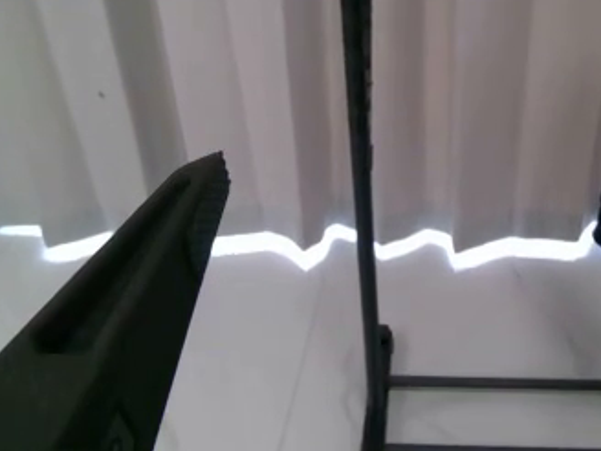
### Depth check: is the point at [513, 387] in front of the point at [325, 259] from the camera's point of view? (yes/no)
yes

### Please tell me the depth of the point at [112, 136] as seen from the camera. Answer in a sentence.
The point at [112, 136] appears at a camera distance of 128.4cm.

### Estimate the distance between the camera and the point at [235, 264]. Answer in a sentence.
The image puts the point at [235, 264] at a depth of 136.0cm.

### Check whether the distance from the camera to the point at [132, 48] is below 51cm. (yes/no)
no

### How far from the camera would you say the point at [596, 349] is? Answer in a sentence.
In camera coordinates, the point at [596, 349] has a depth of 107.1cm.

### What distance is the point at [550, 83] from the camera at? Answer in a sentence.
From where the picture was taken, the point at [550, 83] is about 107.7cm away.

